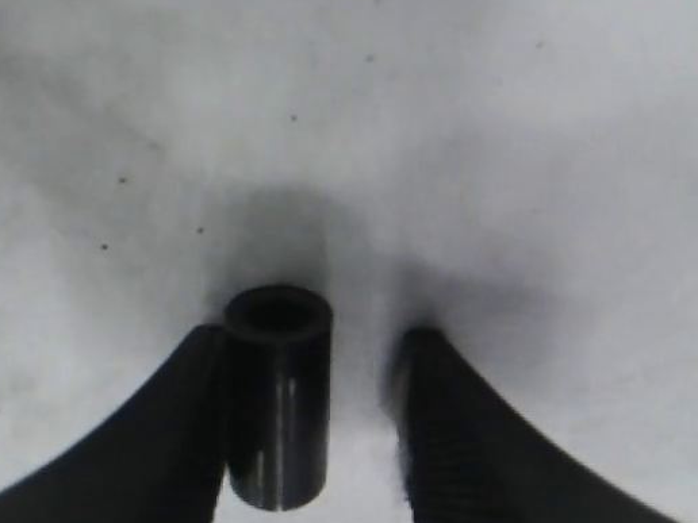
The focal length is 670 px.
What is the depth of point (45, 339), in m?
0.11
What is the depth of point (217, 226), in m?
0.10
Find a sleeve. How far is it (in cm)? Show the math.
Pixel: (277, 415)
Edge pixels: (277, 285), (277, 510)
Size in the image = 510 - 285 = 225 px
Actual size ~ 3.3 cm
Depth = focal length * actual size / size in the image = 670 * 3.3 / 225 = 9.8 cm
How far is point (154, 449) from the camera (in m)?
0.08
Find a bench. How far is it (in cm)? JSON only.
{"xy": [486, 104], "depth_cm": 9.2}
